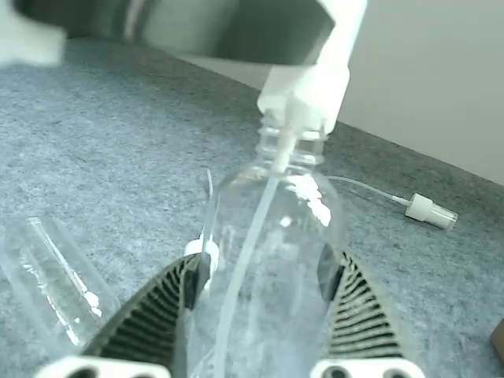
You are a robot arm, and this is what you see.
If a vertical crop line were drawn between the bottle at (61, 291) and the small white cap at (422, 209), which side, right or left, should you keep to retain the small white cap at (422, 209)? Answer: right
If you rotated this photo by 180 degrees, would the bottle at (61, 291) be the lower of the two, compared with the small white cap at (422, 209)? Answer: no
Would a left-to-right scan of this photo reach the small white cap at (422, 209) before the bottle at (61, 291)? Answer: no
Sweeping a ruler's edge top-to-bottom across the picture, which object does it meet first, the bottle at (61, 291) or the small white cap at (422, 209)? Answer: the small white cap
